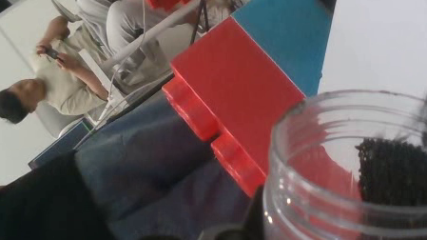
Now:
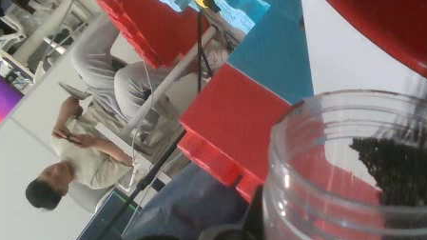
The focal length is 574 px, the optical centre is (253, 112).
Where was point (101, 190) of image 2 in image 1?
[69, 117]
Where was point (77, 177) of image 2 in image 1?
[48, 98]
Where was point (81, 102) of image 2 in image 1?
[69, 24]
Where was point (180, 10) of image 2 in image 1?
out of view
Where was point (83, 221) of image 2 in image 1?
[44, 143]
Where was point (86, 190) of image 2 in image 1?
[54, 112]
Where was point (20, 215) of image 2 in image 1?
out of view
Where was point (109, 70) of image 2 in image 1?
[106, 0]
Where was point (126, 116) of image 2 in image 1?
[111, 50]
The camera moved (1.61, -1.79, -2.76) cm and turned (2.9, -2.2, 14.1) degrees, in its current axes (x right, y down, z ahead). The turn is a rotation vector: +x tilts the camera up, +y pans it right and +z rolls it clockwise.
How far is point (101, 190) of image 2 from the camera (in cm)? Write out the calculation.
Match in image 1: (69, 117)
Lens distortion: small
Without the rotation = (69, 117) rotated by (-2.9, 2.2, -14.1) degrees = (102, 187)
Disparity in y = 187 - 190 = -3 px, too small to triangulate
Depth ≈ 301.2 cm
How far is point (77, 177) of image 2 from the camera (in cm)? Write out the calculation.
Match in image 1: (48, 98)
Lens distortion: small
Without the rotation = (48, 98) rotated by (-2.9, 2.2, -14.1) degrees = (78, 174)
Disparity in y = 174 - 177 = -3 px, too small to triangulate
Depth ≈ 292.8 cm
